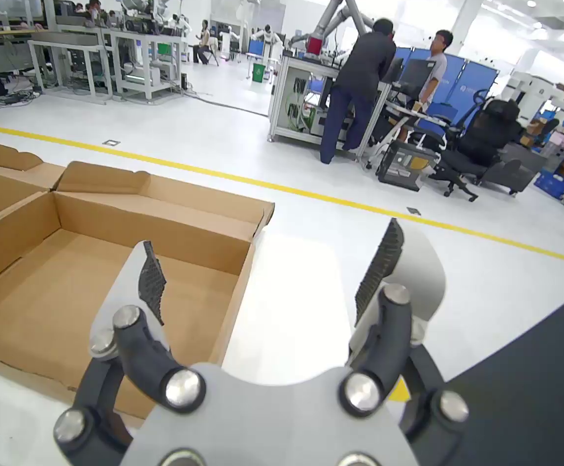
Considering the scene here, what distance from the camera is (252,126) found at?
3253 mm

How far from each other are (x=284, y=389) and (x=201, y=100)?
446.2cm

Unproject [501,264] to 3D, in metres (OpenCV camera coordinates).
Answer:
(1.888, 0.274, 1.965)

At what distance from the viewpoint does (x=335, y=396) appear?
0.187 feet

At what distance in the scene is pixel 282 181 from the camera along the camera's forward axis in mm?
2241

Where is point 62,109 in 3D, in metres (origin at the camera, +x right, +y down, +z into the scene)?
(-2.546, -1.425, 2.498)

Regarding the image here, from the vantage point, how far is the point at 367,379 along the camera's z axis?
5.7cm

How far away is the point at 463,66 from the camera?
4009 millimetres

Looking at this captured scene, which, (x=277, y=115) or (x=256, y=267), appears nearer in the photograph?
(x=256, y=267)

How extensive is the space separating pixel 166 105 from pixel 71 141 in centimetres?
158.4

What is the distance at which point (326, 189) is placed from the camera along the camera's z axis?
7.552 feet

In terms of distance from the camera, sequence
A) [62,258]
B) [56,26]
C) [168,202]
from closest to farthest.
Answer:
[62,258]
[168,202]
[56,26]

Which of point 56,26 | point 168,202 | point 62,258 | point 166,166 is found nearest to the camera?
point 62,258

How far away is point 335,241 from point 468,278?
41.91 inches

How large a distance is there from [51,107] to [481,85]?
6.681 meters

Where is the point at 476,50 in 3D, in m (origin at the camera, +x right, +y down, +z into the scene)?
(4.025, -3.772, 4.468)

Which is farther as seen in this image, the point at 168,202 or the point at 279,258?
the point at 168,202

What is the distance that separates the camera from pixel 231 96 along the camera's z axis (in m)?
4.180

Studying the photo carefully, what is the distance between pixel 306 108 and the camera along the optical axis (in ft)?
9.827

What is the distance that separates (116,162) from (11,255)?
6.657ft

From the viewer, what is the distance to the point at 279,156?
8.781 ft

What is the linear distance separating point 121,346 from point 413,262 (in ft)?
0.336

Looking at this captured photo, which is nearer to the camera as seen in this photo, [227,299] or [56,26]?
[227,299]
